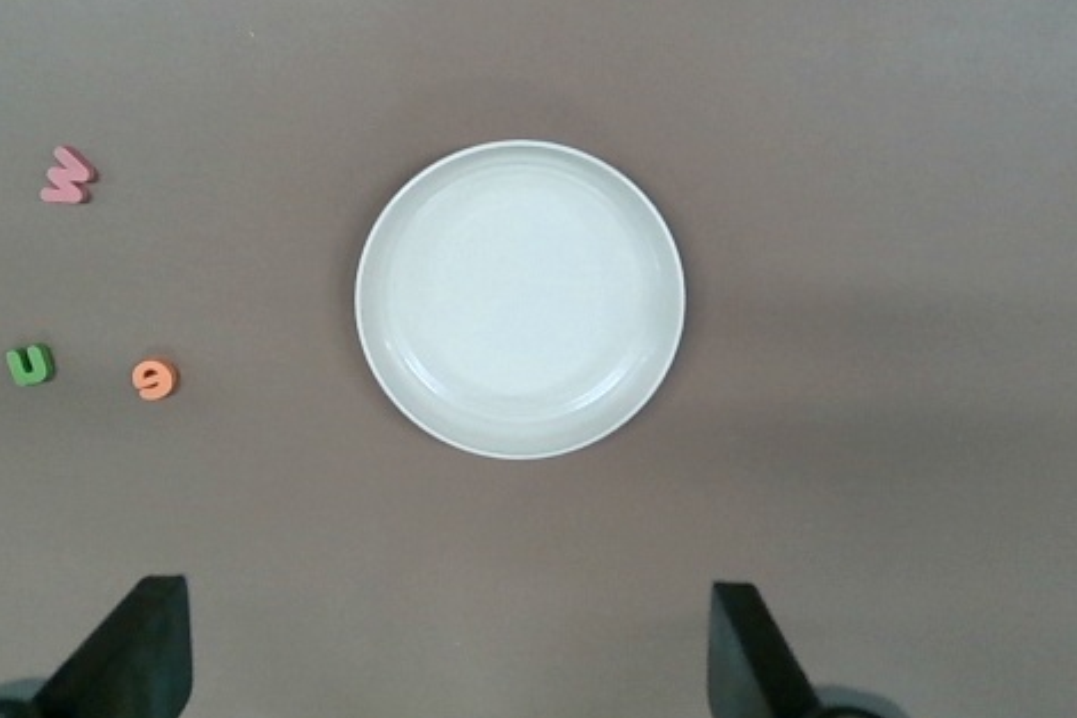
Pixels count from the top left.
Query: Looking at the beige plate, how wide is it, in cm? Digits only.
Result: 20.0
Query: Compute the depth of the beige plate in camera coordinates. I need it in cm. Digits only.
Result: 55.5
